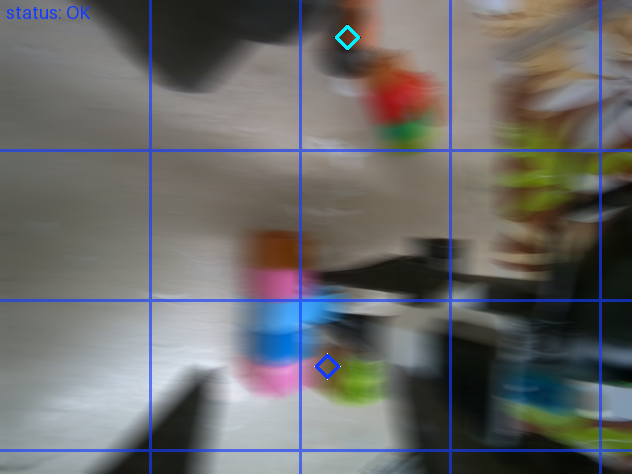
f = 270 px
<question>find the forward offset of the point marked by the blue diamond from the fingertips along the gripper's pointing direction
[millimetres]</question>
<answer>95 mm</answer>
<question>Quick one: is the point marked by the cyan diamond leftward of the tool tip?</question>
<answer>no</answer>
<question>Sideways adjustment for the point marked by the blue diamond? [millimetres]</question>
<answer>right: 16 mm</answer>
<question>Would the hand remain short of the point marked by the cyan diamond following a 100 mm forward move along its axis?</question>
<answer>yes</answer>
